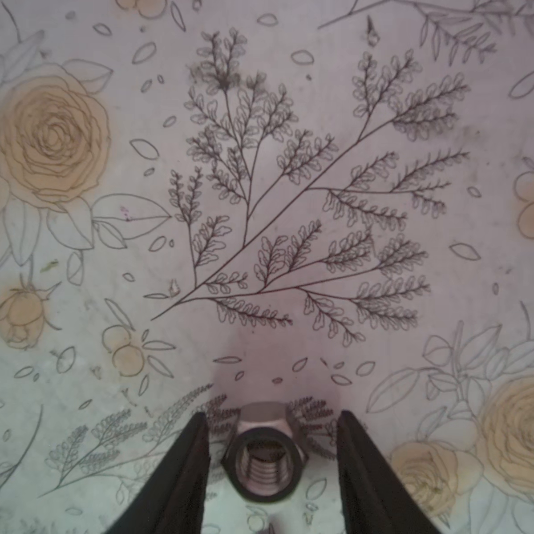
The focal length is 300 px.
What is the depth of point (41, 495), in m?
0.10
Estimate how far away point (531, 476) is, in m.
0.10
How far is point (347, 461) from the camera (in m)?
0.08
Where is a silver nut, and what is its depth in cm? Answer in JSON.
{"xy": [264, 460], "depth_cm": 10.1}
